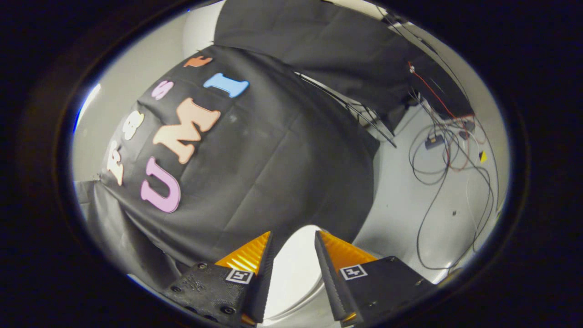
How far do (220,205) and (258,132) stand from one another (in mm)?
434

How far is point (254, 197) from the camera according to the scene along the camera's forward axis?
61.8 cm

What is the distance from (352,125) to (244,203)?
77.0cm

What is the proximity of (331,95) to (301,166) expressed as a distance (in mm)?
586

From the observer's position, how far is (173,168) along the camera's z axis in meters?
0.59

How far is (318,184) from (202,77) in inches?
42.42

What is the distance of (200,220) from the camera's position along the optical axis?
570mm

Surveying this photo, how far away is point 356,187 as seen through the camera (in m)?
0.70

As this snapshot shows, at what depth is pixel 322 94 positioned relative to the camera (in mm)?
789

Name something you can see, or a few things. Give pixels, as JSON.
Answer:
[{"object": "white toilet lid", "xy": [296, 268]}]

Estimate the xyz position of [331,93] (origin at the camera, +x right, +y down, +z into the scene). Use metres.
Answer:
(0.223, -0.531, 0.792)

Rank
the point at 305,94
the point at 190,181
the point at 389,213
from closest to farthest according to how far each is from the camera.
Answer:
the point at 389,213 < the point at 190,181 < the point at 305,94

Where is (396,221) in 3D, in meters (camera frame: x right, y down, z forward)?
(0.380, 0.236, 0.421)

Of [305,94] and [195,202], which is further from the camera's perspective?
[305,94]

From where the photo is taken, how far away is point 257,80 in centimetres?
67.8

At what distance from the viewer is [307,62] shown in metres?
0.71

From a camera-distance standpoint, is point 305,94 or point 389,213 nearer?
point 389,213

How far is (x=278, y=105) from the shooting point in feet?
2.22
